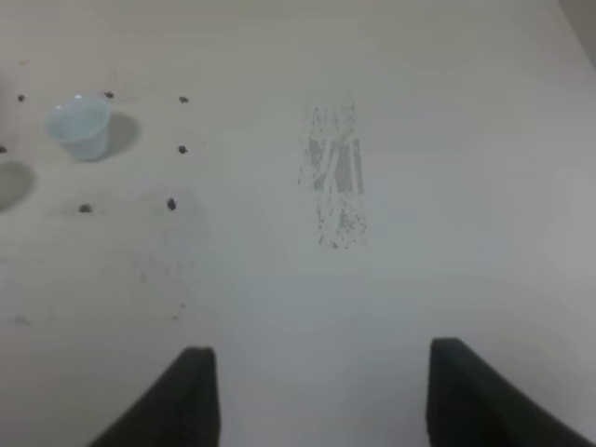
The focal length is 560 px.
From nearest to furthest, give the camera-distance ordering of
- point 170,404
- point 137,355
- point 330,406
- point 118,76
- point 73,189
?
point 170,404 → point 330,406 → point 137,355 → point 73,189 → point 118,76

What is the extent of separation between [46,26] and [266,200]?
14.35 inches

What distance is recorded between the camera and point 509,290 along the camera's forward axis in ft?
1.36

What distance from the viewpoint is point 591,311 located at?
402 mm

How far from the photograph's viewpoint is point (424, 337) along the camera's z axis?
0.39 metres

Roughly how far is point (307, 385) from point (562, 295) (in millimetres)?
197

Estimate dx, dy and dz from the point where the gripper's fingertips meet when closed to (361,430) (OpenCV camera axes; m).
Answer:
(0.036, 0.097, 0.234)

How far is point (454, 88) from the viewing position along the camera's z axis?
0.55m

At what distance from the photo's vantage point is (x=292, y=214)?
0.46 m

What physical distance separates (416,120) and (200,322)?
27.7cm

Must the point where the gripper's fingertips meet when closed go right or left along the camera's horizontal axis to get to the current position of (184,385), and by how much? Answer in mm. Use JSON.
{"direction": "left", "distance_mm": 23}

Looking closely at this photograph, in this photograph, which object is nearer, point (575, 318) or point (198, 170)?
point (575, 318)

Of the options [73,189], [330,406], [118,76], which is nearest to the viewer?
[330,406]

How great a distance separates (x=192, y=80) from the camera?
571 millimetres

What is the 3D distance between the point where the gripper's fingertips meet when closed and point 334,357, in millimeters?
271

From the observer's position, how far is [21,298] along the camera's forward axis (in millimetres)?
417

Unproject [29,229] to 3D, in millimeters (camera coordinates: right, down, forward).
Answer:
(-215, 2, 457)

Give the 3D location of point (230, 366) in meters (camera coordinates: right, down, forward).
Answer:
(-0.045, 0.094, 0.381)

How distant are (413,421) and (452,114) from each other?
0.977 ft

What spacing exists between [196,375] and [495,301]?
0.35m

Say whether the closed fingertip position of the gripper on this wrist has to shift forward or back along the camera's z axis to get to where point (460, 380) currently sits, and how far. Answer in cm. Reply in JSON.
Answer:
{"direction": "back", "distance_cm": 2.1}

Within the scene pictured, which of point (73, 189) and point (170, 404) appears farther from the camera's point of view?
point (73, 189)

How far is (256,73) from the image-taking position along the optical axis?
1.894ft

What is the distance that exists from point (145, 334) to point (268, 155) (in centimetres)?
19.5

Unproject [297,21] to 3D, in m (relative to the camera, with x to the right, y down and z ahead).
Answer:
(0.002, -0.230, 0.631)

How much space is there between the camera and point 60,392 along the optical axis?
1.222 ft

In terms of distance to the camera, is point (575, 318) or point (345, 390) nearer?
point (345, 390)
